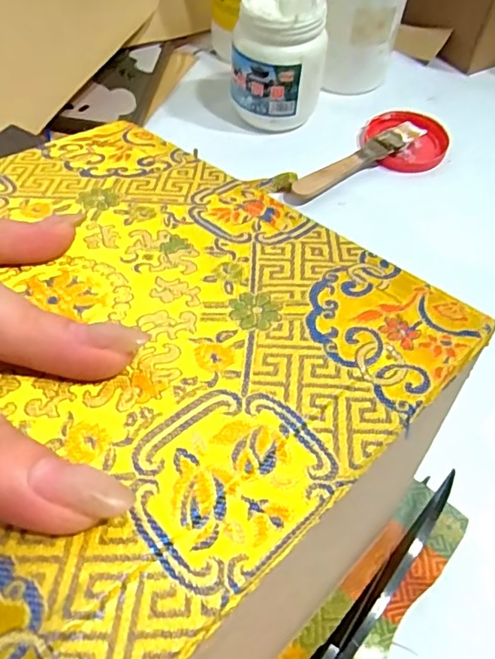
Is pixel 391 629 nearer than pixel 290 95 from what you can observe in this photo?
Yes

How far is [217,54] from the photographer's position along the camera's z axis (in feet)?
1.745

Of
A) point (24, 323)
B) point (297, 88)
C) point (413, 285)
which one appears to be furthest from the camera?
point (297, 88)

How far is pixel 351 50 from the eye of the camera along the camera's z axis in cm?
46.6

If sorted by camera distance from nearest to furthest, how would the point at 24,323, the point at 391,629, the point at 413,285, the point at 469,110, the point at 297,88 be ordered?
1. the point at 24,323
2. the point at 413,285
3. the point at 391,629
4. the point at 297,88
5. the point at 469,110

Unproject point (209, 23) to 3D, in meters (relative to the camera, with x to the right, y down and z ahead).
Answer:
(-0.038, -0.312, 0.534)

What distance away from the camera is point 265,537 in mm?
103

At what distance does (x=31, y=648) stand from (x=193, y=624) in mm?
27

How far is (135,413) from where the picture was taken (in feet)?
0.392

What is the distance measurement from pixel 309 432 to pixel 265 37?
1.226 feet

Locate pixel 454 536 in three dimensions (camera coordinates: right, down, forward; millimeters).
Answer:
(100, 101, 253)

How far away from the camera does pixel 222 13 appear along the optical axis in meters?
0.500

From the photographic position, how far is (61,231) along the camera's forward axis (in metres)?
0.156

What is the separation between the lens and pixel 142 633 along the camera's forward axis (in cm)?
9.0

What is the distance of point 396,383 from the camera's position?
0.132 metres

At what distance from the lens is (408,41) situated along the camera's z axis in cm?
54.2

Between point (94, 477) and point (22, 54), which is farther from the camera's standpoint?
point (22, 54)

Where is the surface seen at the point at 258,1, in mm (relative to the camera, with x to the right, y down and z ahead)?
(8, -264, 423)

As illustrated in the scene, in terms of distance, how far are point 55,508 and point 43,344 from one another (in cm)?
4.1

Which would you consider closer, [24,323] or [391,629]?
[24,323]

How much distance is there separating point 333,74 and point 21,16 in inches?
12.30

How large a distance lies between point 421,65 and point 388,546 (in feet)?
1.589

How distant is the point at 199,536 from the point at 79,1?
0.579 meters
